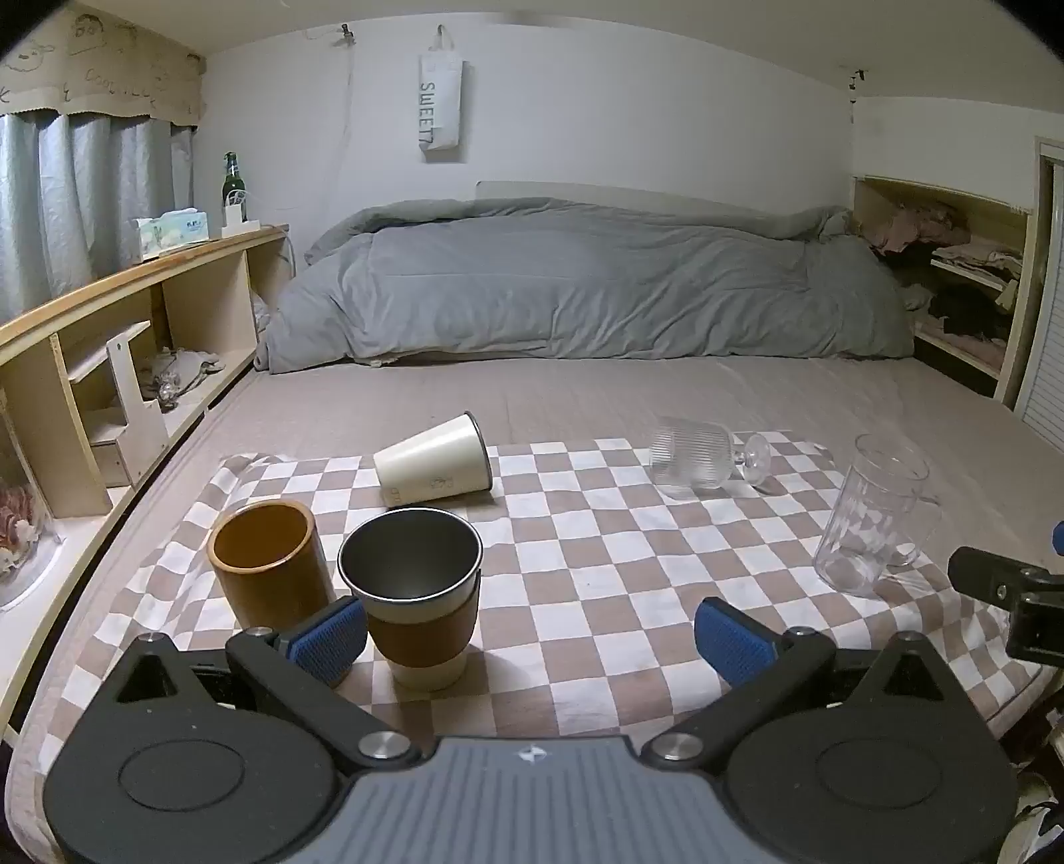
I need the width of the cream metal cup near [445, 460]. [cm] Approximately 6.6 cm.
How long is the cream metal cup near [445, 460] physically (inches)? Roughly 4.2 in.
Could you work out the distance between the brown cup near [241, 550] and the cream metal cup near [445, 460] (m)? Around 0.222 m.
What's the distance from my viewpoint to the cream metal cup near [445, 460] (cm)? It's about 46.2 cm away.
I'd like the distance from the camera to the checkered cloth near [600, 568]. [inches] Close to 16.5 in.
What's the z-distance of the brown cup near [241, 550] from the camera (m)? The brown cup near [241, 550] sits about 0.277 m away.
